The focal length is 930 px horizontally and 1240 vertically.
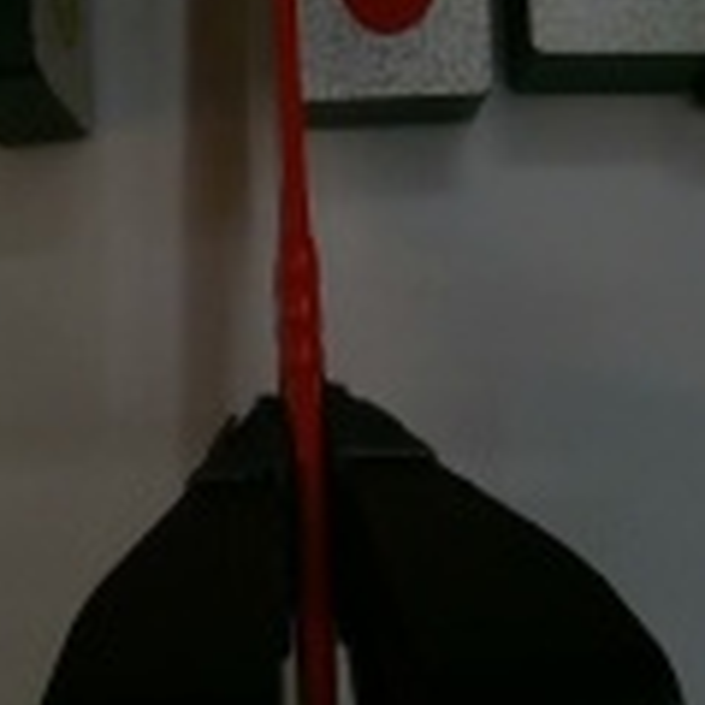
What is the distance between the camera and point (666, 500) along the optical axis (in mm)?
163

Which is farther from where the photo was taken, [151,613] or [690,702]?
[690,702]

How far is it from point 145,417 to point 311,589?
0.061 m

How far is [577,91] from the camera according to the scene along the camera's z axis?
0.536 ft

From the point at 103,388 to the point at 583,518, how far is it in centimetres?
8.5

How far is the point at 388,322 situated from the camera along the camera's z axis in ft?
0.537

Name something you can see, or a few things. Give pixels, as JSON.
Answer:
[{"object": "red toy knife", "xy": [299, 305]}]

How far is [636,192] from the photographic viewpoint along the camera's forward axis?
166mm

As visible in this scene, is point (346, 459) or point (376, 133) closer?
point (346, 459)

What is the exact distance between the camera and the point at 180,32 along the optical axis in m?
0.165

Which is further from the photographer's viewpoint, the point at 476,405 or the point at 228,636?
the point at 476,405

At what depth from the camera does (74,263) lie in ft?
0.535

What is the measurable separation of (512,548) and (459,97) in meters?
0.075

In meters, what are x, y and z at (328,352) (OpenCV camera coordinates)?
(-0.004, 0.000, 0.163)

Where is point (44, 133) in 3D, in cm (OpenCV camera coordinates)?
(-5.4, -2.9, 15.8)

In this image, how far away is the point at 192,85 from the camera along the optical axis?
165mm

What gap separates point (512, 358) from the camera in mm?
164

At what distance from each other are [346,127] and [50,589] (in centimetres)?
8.0
